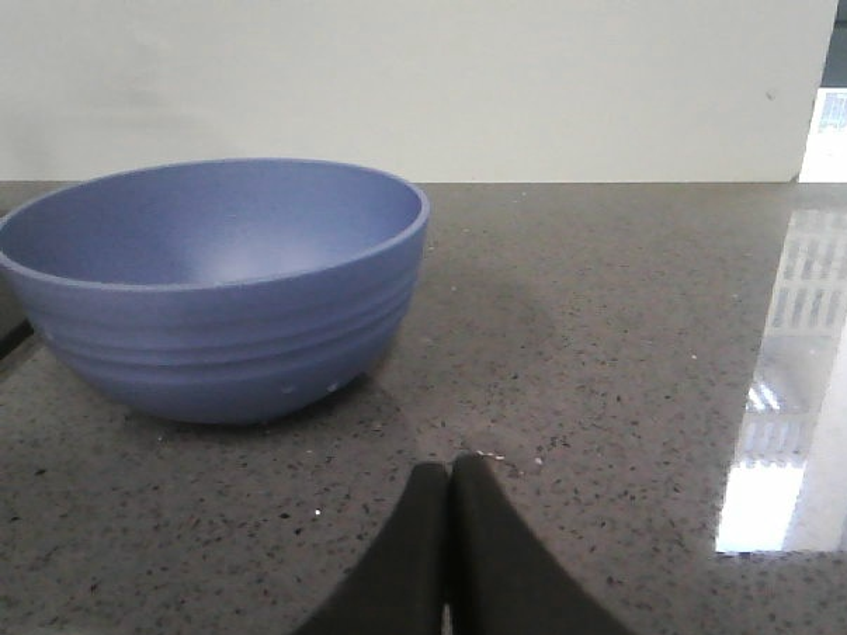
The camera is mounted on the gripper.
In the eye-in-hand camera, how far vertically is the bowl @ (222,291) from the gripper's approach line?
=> That's 1.2 cm up, gripper frame.
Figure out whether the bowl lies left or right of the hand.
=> Left for the bowl.
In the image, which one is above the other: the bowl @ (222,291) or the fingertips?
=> The bowl @ (222,291) appears above the fingertips in the image.
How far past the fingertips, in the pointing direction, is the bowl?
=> The bowl is 8.4 cm ahead.
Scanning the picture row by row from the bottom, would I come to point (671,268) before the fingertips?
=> No.
